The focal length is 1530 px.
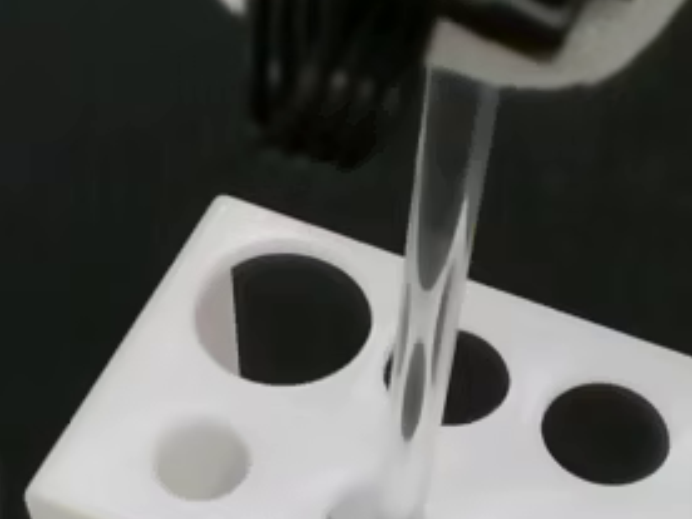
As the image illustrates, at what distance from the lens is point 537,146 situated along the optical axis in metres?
0.409

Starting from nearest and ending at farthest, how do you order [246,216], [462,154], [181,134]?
[462,154]
[246,216]
[181,134]

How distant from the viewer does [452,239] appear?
199mm

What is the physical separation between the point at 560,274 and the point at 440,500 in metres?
0.150

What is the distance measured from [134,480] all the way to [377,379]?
0.044 metres

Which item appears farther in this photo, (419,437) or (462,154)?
(419,437)

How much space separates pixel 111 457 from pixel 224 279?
0.147 feet

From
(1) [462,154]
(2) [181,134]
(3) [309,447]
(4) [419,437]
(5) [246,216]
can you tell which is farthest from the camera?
(2) [181,134]

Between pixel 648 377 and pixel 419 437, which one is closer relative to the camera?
pixel 419 437

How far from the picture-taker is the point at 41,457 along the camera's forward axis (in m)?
0.348

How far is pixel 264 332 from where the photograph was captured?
0.370 m

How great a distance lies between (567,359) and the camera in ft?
0.856

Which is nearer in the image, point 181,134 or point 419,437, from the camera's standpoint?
point 419,437

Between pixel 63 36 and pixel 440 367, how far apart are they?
0.247m

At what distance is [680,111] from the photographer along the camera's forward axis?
1.368 ft

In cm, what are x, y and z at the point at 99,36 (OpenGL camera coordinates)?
(-6.8, 6.1, -43.4)

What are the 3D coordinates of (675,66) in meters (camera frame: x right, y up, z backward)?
(0.091, 0.053, -0.428)

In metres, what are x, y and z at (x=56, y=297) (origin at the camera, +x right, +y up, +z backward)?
(-0.071, -0.009, -0.377)

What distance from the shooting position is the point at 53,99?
1.374ft

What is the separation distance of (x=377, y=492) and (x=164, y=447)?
37mm

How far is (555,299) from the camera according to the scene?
37.7 centimetres

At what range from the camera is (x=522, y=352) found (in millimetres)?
261

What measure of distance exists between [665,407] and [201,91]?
0.666 ft
